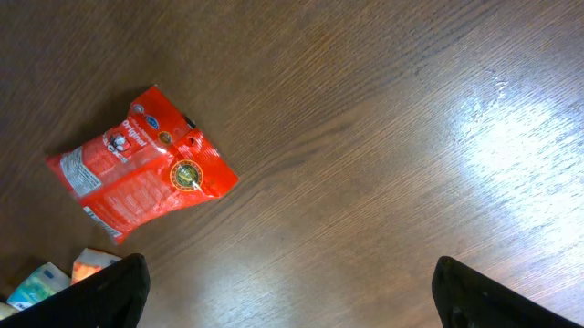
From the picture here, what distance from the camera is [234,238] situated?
321 mm

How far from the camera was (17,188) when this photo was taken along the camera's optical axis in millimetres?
323

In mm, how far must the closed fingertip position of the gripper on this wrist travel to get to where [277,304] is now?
293

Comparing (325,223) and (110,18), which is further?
(325,223)

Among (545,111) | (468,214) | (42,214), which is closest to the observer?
(545,111)

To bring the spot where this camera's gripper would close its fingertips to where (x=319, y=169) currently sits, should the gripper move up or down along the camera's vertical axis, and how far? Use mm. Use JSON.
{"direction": "up", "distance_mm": 28}

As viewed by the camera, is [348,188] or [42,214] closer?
[348,188]

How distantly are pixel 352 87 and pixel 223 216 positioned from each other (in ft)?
0.597

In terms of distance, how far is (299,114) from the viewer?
260mm

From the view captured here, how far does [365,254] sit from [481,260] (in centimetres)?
11.8

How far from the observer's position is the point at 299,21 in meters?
0.231

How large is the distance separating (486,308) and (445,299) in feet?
0.061

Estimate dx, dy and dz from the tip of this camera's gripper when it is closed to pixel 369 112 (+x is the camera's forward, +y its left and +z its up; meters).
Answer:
(0.159, -0.069, 0.078)

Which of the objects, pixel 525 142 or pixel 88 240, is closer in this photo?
pixel 525 142

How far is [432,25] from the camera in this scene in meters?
0.223

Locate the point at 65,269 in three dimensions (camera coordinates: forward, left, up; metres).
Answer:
(0.365, 0.279, -0.133)

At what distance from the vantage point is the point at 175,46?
247 mm

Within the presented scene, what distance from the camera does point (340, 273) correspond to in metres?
0.327

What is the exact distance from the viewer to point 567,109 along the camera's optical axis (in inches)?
9.37

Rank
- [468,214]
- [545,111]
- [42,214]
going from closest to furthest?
[545,111] → [468,214] → [42,214]

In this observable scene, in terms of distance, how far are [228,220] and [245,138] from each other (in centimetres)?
9.5

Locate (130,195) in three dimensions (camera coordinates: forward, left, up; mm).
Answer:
(268, 145, -30)

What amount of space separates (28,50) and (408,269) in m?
0.422

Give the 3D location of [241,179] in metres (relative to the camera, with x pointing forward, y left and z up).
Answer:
(0.292, 0.047, -0.017)

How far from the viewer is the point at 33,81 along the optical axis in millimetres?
272

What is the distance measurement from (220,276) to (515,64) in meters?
0.351

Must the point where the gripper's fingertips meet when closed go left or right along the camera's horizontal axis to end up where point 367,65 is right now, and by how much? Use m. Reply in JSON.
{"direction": "right", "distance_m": 0.063}
